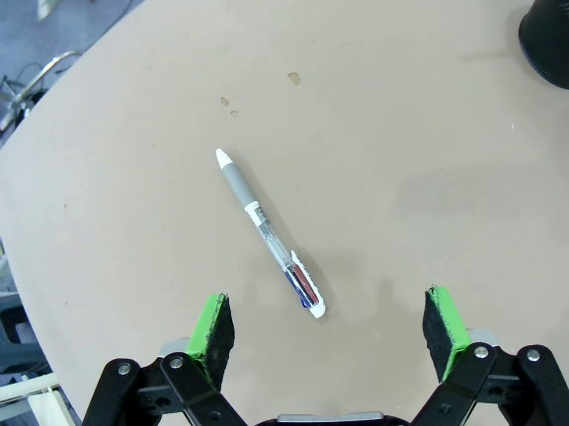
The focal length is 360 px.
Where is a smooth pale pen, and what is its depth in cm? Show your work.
Location: (292, 268)
Opposite edges: (219, 149), (321, 314)
Apparent size = sqrt((321 - 219)**2 + (314 - 149)**2) = 194 px
Physical size ~ 13.9 cm
Distance from the camera = focal length * physical size / apparent size = 360 * 13.9 / 194 = 25.8 cm
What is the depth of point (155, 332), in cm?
25.5
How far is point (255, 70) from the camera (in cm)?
26.9
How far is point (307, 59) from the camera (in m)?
0.264
